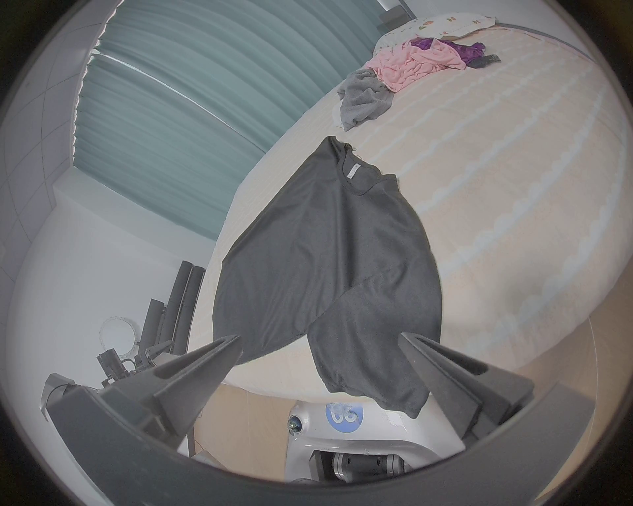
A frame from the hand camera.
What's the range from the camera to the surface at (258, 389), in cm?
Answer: 26.4 cm
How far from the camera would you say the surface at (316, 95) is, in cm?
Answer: 113.2 cm
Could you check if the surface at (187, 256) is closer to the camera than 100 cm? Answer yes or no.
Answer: no
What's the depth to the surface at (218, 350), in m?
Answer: 0.068 m
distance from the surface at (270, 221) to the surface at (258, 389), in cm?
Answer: 38.6 cm
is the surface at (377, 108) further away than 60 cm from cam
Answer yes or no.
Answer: no
